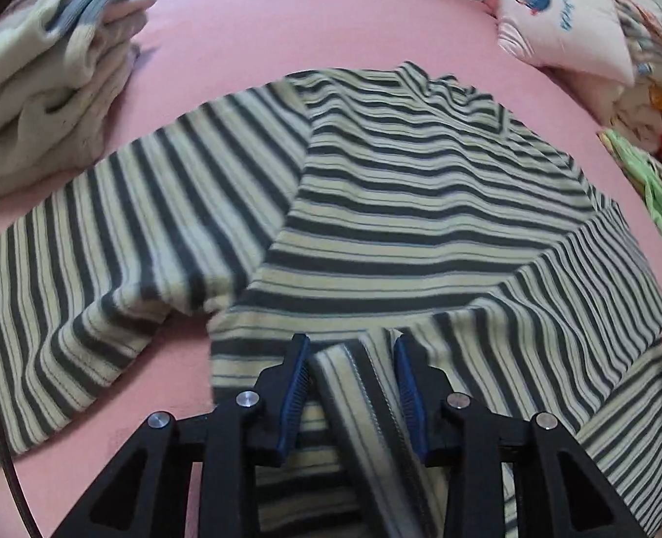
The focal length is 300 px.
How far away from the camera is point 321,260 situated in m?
0.139

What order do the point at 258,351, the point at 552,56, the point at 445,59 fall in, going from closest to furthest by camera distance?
1. the point at 258,351
2. the point at 445,59
3. the point at 552,56

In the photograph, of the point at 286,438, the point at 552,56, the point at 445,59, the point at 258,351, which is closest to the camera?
the point at 286,438

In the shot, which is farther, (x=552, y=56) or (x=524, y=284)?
(x=552, y=56)

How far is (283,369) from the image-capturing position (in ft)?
0.306

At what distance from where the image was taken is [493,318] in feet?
0.451

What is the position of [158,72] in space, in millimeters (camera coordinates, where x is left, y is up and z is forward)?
(171, 188, 210)

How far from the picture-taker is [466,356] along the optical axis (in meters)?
0.129

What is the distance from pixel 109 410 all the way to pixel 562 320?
0.837 feet

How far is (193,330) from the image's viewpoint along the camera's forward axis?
11.9cm

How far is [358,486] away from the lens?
0.298 feet

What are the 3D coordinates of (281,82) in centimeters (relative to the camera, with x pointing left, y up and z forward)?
(4.0, 14.3, 19.8)

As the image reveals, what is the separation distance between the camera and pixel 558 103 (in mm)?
433

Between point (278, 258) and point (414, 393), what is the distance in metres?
0.080

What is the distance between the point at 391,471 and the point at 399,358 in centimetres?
4.7

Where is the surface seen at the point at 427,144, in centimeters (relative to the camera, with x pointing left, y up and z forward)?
(-7.3, 9.5, 20.8)

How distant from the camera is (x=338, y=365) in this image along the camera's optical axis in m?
0.110

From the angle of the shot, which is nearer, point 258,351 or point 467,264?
point 258,351

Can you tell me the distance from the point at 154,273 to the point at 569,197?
1.148 ft

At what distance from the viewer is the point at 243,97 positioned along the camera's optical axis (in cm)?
18.6

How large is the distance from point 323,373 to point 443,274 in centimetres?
8.4

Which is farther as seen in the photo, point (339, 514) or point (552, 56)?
point (552, 56)

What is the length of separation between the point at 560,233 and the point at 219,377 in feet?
0.858
